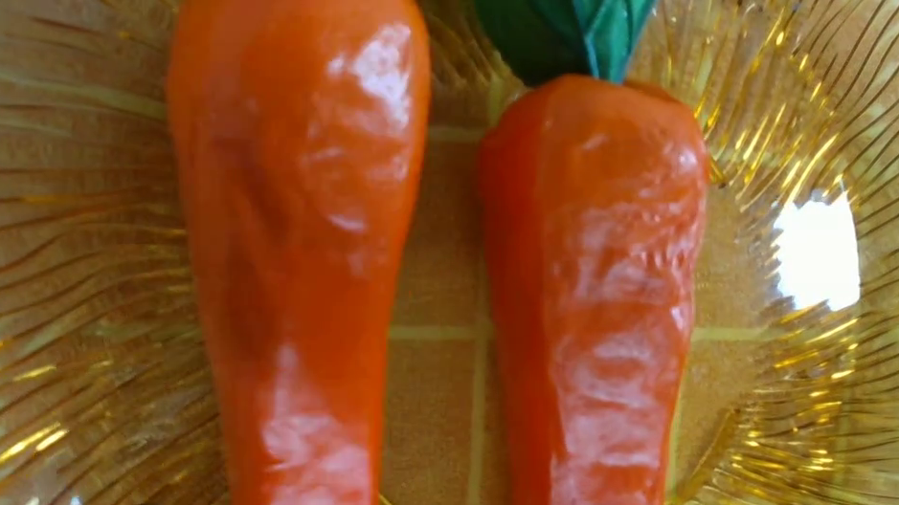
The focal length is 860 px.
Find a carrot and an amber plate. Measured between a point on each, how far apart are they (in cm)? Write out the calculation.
Carrot: at (595, 154), depth ~ 14.5 cm
Amber plate: at (20, 424), depth ~ 15.4 cm
Gap across the image ~ 11.0 cm
Depth gap = 15.4 - 14.5 = 0.9 cm
Distance = sqrt(gap across the image**2 + depth gap**2) = sqrt(11.0**2 + 0.9**2) = 11.0 cm
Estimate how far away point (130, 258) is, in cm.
15.5
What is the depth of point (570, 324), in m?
0.152
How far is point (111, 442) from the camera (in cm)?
15.9
